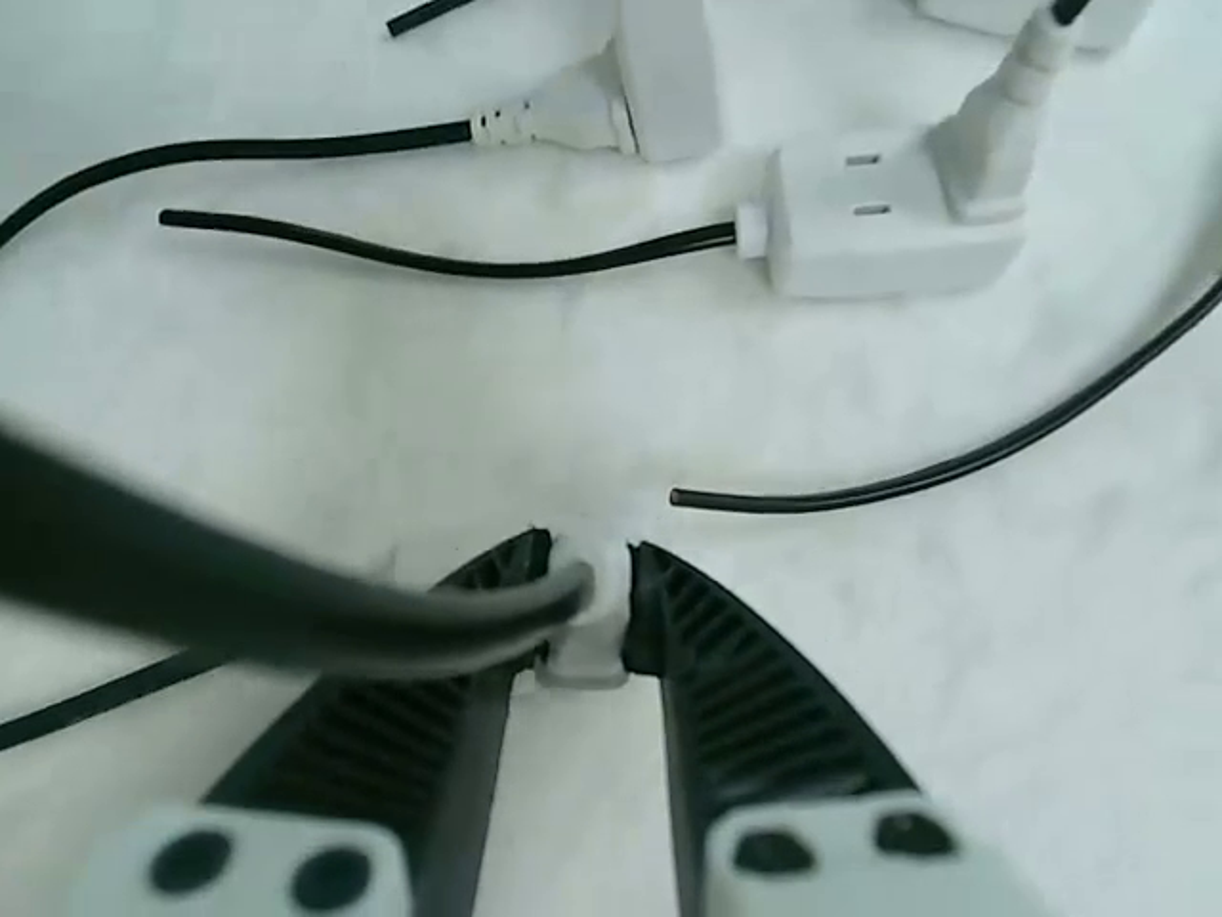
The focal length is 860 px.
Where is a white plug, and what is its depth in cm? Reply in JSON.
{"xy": [888, 211], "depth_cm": 17.3}
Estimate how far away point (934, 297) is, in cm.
18.8
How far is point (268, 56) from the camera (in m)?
0.23
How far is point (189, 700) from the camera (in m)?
0.17
